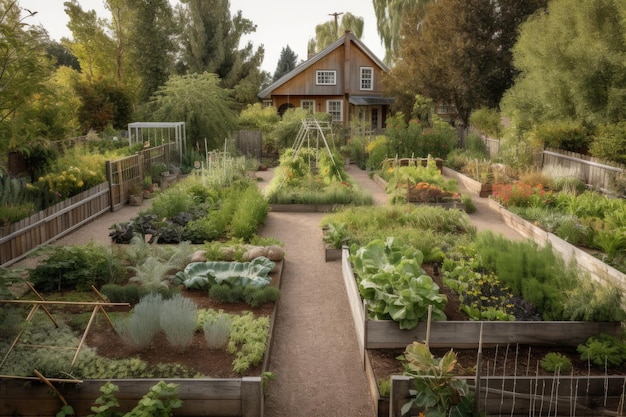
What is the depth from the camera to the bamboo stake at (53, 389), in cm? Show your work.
Opposite edges: (34, 369), (68, 404)
Physical span across the line of sight ≈ 40.1 cm
Span in the image = √((68 - 34)² + (404 - 369)²) = 49 px
Focal length ≈ 550 px
Depth = focal length × physical span / span in the image = 550 × 40.1 / 49 = 450.1 cm
